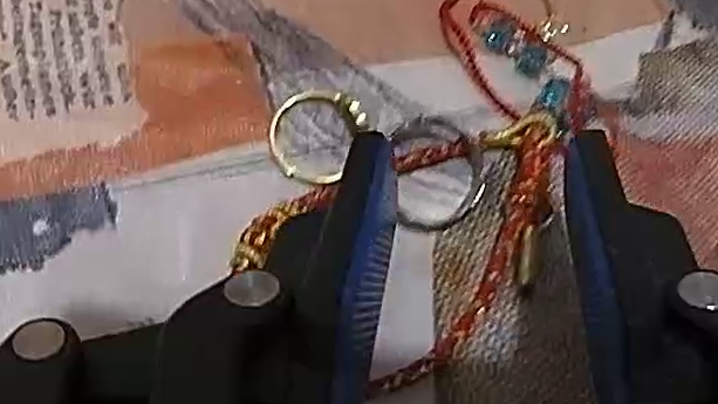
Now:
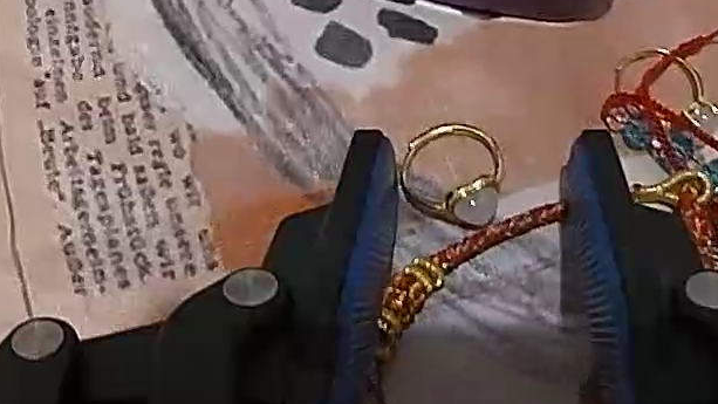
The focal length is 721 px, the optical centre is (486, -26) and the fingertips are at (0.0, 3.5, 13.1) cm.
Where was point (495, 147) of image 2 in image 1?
[375, 26]
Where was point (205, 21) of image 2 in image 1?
out of view
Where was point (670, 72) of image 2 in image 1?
out of view
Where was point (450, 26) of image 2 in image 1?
out of view
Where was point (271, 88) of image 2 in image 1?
out of view
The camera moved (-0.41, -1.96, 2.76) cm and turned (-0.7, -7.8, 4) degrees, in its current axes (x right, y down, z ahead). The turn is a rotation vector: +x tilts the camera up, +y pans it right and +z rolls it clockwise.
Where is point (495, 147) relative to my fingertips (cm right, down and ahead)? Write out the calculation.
Same point in image 1: (375, 26)
Lens distortion: small
With the camera's turn undone = (375, 26) rotated by (0.7, 7.8, -4) degrees = (478, 21)
Parallax in y = 21 − 147 = -126 px
Pixels from centre = 21 − (-26) = 47 px
Depth = (focal length × move down − pixels from centre × move ahead) ÷ parallax = (721 × (-1.96) − 47 × 2.76) ÷ (-126) = (-1413.16 − 129.72) ÷ (-126) = -1542.88 ÷ (-126) = 12.2 cm
Right of the camera = (x − centre x) × depth ÷ focal length = (495 − 486) × 12.2 ÷ 721 = 0.2 cm
Down from the camera = (y − centre y) × depth ÷ focal length = (147 − (-26)) × 12.2 ÷ 721 = 2.9 cm
Offset = (right, down, depth) − fingertips = (0.2, 2.9, 12.2) − (0.0, 3.5, 13.1) = (0.2, -0.6, -0.9) cm
Would closing now pinch that exact spot? yes
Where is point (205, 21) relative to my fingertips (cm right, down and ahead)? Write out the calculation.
Same point in image 1: out of view, so can't triangulate
Depth ≈ 13.0 cm
Right of the camera ≈ -5.4 cm
Down from the camera ≈ 0.9 cm
Offset = (right, down, depth) − fingertips = (-5.4, 0.9, 13.0) − (0.0, 3.5, 13.1) = (-5.4, -2.6, -0.1) cm
Would closing now pinch that exact spot? no
